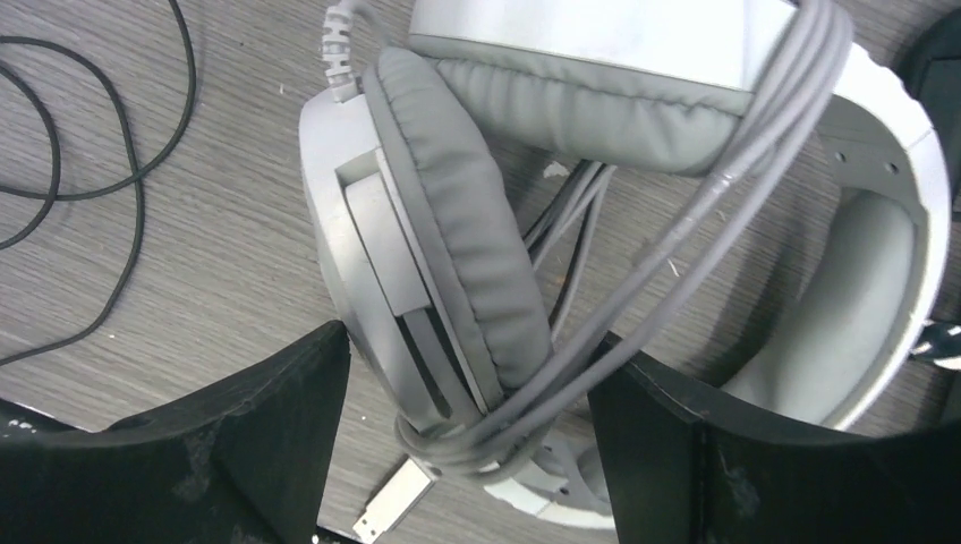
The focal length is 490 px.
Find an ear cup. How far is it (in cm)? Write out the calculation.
Location: (442, 163)
Endpoints: (403, 50), (519, 386)
Apparent span = √((519 − 403)² + (386 − 50)²) = 355 px
Physical span ≈ 8.6 cm
Distance = focal length × physical span / apparent span = 490 × 8.6 / 355 = 11.9 cm
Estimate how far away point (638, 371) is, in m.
0.104
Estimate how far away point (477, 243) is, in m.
0.110
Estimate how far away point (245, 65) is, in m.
0.197
